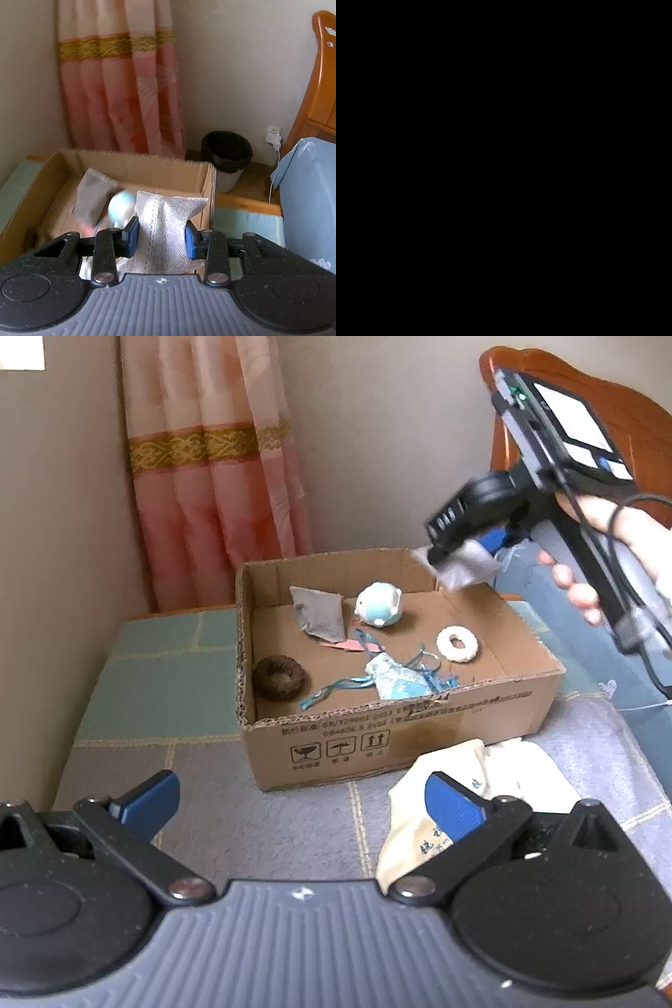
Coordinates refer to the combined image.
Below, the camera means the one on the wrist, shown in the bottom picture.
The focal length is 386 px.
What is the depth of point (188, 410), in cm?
51.7
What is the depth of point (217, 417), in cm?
53.4
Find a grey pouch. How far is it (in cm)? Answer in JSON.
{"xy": [319, 613], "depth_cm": 40.2}
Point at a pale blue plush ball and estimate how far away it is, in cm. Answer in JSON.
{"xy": [379, 605], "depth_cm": 38.4}
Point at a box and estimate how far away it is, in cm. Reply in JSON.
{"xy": [400, 734], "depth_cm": 26.4}
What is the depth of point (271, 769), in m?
0.266
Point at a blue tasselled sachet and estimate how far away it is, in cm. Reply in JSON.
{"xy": [398, 682], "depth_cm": 31.4}
